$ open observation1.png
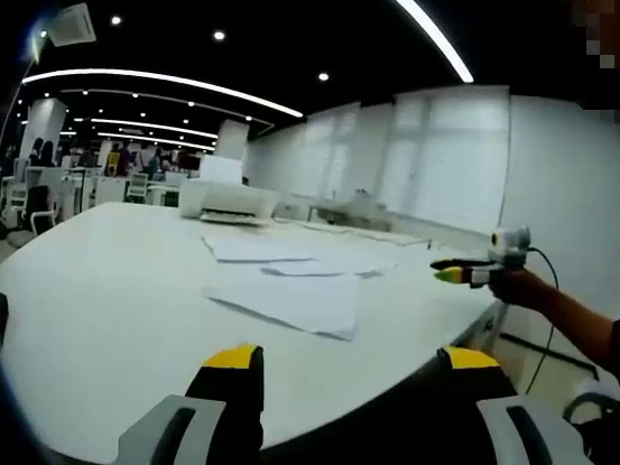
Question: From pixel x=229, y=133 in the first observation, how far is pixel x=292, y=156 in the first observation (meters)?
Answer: roughly 2.04 metres

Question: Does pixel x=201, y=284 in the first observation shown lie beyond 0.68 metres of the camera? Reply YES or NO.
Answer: NO

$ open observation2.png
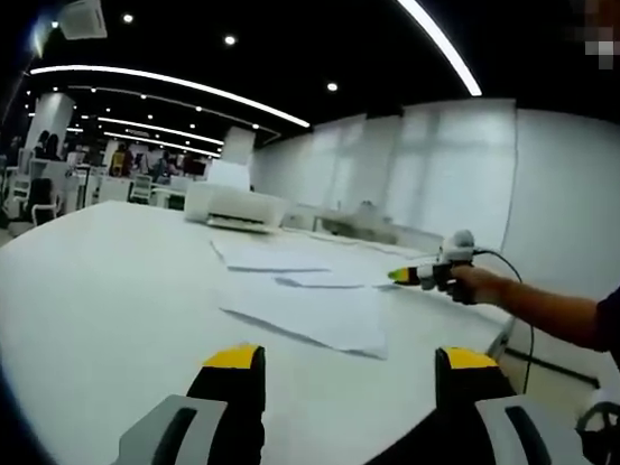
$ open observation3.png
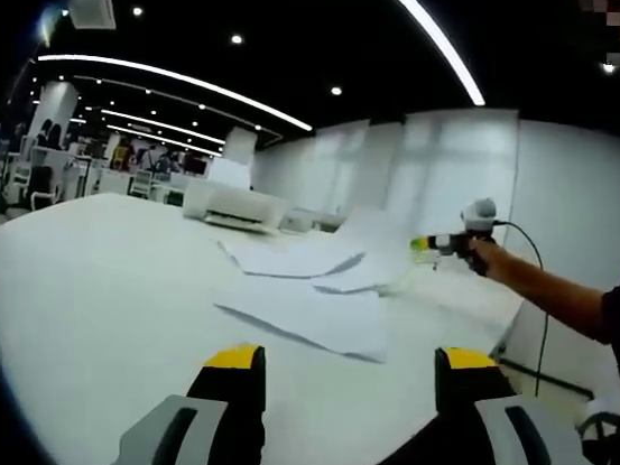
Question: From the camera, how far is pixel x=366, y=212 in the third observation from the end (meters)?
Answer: roughly 2.65 metres

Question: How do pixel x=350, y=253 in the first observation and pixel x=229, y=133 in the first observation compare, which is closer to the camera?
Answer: pixel x=350, y=253 in the first observation

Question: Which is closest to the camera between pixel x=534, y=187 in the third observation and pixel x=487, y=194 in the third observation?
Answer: pixel x=534, y=187 in the third observation

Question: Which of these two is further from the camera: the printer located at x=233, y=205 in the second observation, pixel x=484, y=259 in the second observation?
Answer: pixel x=484, y=259 in the second observation

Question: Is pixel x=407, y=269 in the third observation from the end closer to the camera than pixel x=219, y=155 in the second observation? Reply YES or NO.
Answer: YES

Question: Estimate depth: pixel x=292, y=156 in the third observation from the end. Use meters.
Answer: roughly 5.01 metres

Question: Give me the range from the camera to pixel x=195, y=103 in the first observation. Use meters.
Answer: roughly 4.28 metres

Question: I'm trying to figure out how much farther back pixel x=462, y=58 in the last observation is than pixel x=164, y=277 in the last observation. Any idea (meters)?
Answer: roughly 1.10 metres

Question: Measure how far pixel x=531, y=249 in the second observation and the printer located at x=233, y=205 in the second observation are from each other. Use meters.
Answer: roughly 2.40 metres

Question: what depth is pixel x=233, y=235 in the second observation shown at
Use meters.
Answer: roughly 0.72 metres

